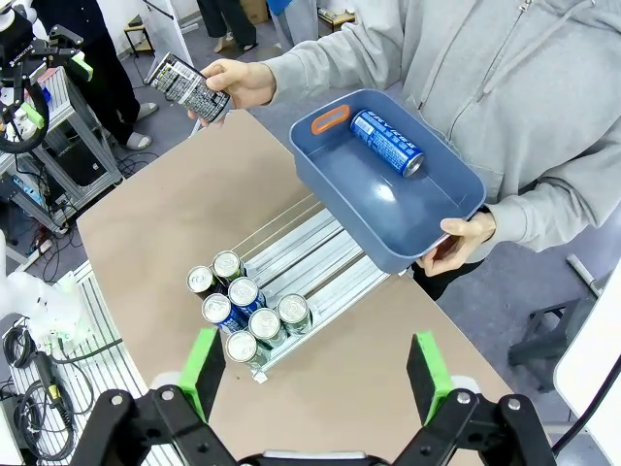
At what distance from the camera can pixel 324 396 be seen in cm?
63.0

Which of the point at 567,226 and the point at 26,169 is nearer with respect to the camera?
the point at 567,226

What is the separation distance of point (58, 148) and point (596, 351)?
7.945 feet

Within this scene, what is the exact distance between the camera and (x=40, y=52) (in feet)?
0.967

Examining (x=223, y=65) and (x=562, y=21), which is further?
(x=223, y=65)

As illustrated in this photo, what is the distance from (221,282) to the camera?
659 millimetres

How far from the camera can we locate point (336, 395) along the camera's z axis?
0.629 m

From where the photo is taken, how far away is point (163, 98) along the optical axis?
2280 mm

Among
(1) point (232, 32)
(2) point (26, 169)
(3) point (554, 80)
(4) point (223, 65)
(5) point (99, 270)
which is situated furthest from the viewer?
(1) point (232, 32)

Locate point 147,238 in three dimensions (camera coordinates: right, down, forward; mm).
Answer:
(-401, -6, 804)

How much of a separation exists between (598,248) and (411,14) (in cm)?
202.1

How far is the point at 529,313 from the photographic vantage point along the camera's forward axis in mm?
1526

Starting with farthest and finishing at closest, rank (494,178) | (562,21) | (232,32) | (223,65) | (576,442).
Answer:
(232,32) → (576,442) → (494,178) → (223,65) → (562,21)

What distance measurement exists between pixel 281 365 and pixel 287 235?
28.3 centimetres

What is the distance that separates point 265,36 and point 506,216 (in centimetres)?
274.6

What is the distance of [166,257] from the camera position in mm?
778

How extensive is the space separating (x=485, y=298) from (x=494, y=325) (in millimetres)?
146

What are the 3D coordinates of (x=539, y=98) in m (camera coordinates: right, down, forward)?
(0.316, -0.195, 0.378)

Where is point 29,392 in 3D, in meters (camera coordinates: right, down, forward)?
(-0.843, 0.457, 0.731)

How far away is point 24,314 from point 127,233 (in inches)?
14.51

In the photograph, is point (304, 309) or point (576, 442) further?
point (576, 442)

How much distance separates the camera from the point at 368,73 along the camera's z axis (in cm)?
58.6

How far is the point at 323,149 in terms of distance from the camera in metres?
0.610
